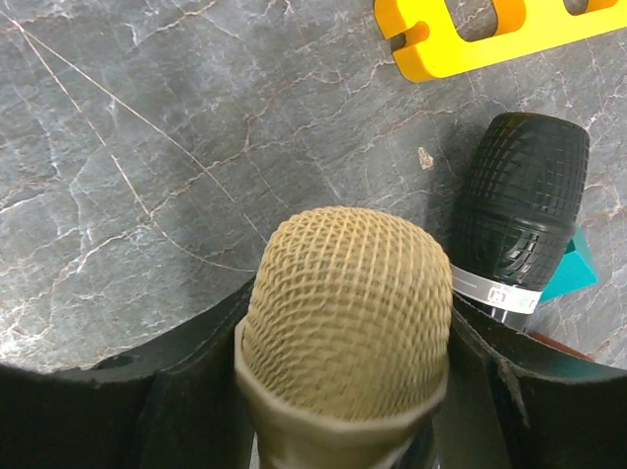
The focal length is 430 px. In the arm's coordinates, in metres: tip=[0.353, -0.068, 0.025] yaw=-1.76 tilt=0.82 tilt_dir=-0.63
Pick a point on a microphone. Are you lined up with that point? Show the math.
Microphone: pixel (517, 204)
Spot straight below the gripper: (326, 270)
Error right in the image: about 0.056 m
Error up in the image: about 0.027 m
Image right, in the arm's axes = (cos(yaw), sin(yaw)) = (cos(-1.76), sin(-1.76)) = (-0.188, -0.982)
Image up, in the arm's axes = (-sin(yaw), cos(yaw)) = (0.982, -0.188)
Move = error right * image right + error up * image up = 0.056 * (-0.188, -0.982) + 0.027 * (0.982, -0.188) = (0.016, -0.060) m
Target = tip + move = (0.353, -0.068) + (0.016, -0.060) = (0.369, -0.128) m
Distance to move = sqrt(0.016^2 + (-0.060)^2) = 0.062 m
Lined up (within 0.02 m)? 0.062 >= 0.02, so no
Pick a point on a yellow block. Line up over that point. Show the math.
Yellow block: pixel (537, 25)
Spot straight below the gripper: (326, 270)
Error right in the image: about 0.080 m
Error up in the image: about 0.094 m
Image right, in the arm's axes = (cos(yaw), sin(yaw)) = (cos(-1.76), sin(-1.76)) = (-0.188, -0.982)
Image up, in the arm's axes = (-sin(yaw), cos(yaw)) = (0.982, -0.188)
Move = error right * image right + error up * image up = 0.080 * (-0.188, -0.982) + 0.094 * (0.982, -0.188) = (0.077, -0.096) m
Target = tip + move = (0.353, -0.068) + (0.077, -0.096) = (0.430, -0.164) m
Distance to move = sqrt(0.077^2 + (-0.096)^2) = 0.123 m
Lined up before moving (within 0.02 m)? 0.123 >= 0.02, so no
